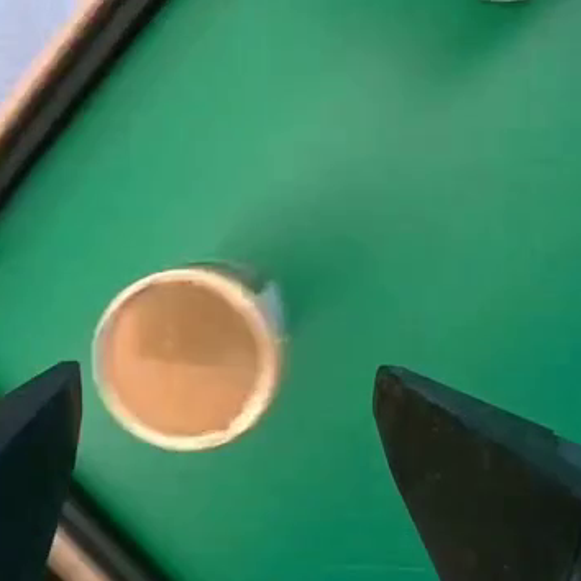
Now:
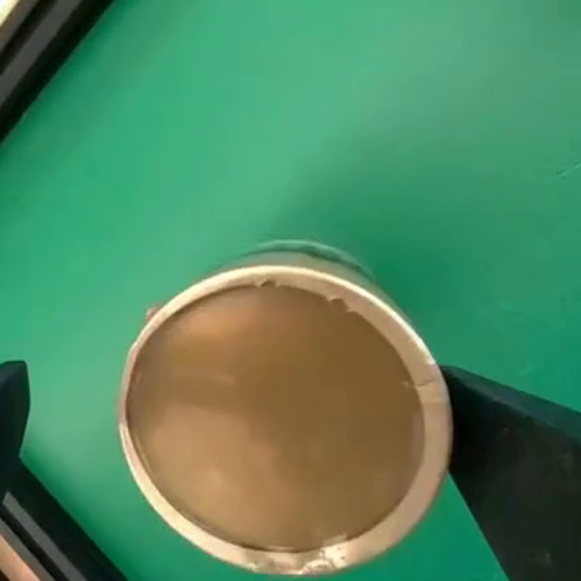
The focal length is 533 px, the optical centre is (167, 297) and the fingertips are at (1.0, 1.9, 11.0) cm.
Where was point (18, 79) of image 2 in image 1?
[38, 140]
